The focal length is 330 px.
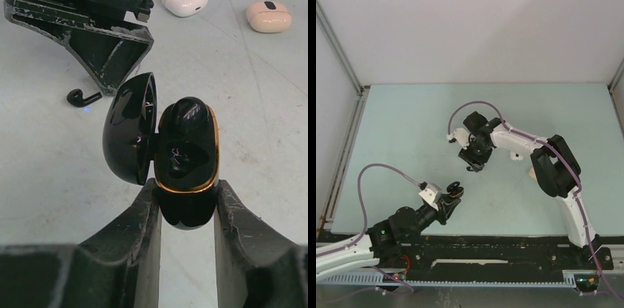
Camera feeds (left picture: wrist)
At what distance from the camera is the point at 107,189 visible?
10.65 inches

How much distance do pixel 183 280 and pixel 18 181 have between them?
0.148 metres

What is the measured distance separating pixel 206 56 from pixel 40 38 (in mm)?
178

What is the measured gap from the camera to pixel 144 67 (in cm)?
34.5

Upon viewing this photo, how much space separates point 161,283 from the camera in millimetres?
234

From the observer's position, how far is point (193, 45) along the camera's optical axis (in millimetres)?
368

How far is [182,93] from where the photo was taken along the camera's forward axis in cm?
32.9

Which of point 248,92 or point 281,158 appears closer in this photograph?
point 281,158

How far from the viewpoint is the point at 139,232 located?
90 mm

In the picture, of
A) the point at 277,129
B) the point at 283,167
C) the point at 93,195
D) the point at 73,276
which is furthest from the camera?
the point at 277,129

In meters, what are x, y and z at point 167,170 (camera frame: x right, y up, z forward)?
(0.005, -0.006, 0.112)

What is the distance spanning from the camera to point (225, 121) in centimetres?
31.2

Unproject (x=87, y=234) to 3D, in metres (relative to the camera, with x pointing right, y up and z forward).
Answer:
(-0.048, -0.059, 0.251)

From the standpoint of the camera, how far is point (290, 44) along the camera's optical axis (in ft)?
1.247

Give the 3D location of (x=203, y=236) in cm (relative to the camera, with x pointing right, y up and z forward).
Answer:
(3.9, -6.4, 25.2)

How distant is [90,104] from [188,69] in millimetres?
109

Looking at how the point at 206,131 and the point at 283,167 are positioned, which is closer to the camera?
the point at 206,131

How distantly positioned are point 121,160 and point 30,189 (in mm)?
183

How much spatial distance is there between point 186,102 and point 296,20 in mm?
363

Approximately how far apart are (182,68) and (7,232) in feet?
0.727

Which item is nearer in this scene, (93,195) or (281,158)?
(93,195)

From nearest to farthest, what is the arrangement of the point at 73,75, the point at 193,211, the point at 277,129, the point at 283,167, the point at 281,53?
the point at 193,211 → the point at 283,167 → the point at 277,129 → the point at 73,75 → the point at 281,53

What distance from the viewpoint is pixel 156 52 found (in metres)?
0.358
